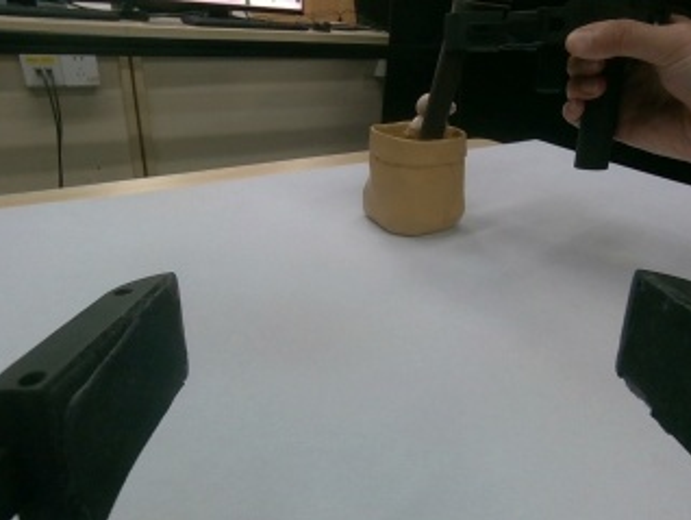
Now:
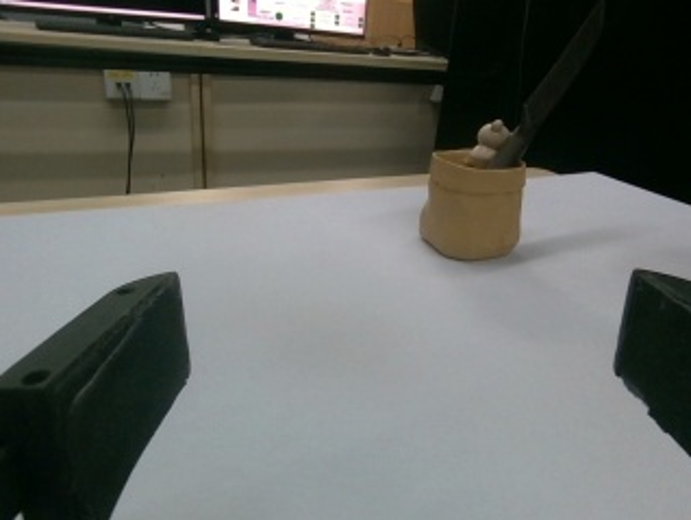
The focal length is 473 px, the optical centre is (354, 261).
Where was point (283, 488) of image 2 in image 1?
[221, 498]
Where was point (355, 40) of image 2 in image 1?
[293, 16]
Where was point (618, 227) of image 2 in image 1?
[561, 193]
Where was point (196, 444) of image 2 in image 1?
hidden
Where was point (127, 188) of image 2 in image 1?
[59, 181]
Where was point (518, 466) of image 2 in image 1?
[470, 447]
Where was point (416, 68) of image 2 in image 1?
[356, 43]
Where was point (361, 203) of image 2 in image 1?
[303, 184]
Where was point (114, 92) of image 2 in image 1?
[34, 79]
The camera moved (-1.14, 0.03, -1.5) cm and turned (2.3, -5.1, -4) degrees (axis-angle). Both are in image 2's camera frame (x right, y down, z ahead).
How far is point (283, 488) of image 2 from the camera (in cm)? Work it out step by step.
Same point in image 1: (221, 498)
Lens distortion: small
Without the rotation = (221, 498) rotated by (-2.3, 5.1, 4) degrees = (246, 508)
Shift in x = 246 - 283 = -37 px
Pixels from centre = 246 - 354 = -108 px
Depth = (focal length · move right - pixels from centre · move ahead) / shift = (473 · (-1.14) - (-108) · (-1.5)) / (-37) = (-539.22 - 162) / (-37) = -701.22 / (-37) = 19.0 cm
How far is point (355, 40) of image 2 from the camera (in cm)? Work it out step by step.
Same point in image 1: (293, 16)
Lens distortion: small
Without the rotation = (293, 16) rotated by (-2.3, 5.1, 4) degrees = (352, 39)
Shift in x = 352 - 355 = -3 px, too small to triangulate
Depth ≈ 187.5 cm
